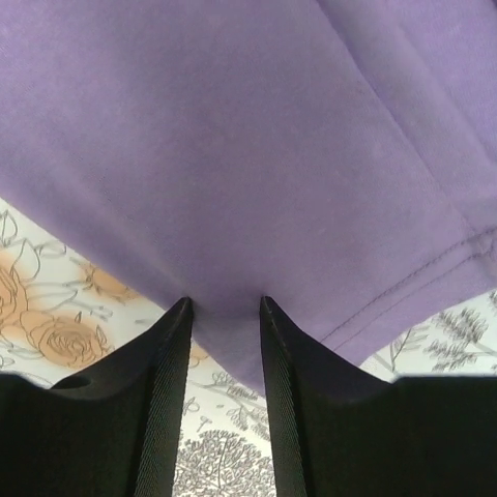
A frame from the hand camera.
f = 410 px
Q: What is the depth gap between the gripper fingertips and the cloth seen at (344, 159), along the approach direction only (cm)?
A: 1.9 cm.
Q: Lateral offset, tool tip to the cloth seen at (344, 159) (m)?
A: 0.036 m right.
